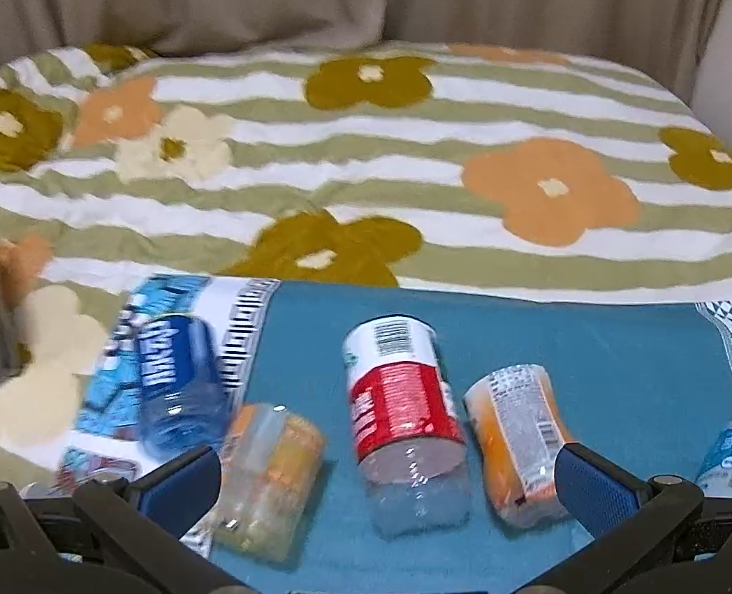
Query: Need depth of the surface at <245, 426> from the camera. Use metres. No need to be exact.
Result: 0.28 metres
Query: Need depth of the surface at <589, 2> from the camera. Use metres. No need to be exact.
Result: 1.13 metres
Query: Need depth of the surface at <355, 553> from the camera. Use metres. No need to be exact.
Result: 0.28 metres
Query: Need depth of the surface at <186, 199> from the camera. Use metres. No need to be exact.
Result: 0.81 metres
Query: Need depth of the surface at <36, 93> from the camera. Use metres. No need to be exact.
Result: 1.04 metres
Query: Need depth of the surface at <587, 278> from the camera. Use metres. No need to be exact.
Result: 0.66 metres
